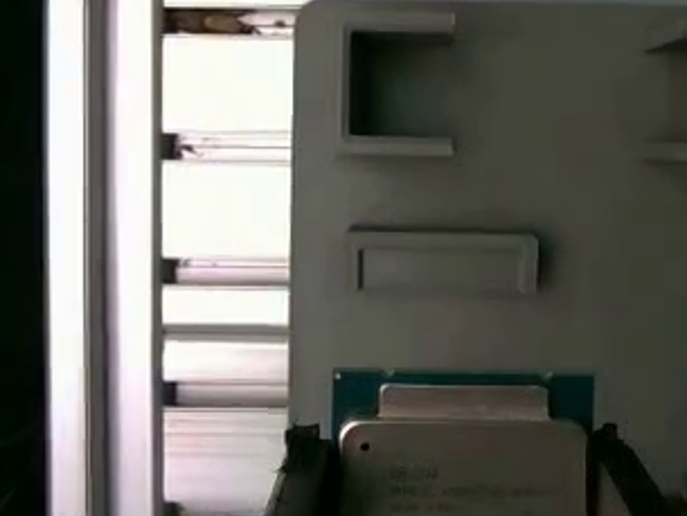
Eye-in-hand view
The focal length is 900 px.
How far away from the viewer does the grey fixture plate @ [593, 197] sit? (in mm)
273
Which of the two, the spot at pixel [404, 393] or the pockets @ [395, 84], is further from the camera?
pockets @ [395, 84]
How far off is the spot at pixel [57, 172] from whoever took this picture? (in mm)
288
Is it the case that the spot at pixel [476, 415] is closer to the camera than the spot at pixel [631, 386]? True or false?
true
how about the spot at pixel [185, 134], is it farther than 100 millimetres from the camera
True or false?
true
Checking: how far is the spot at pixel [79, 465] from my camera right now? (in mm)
302
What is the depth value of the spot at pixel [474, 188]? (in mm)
275
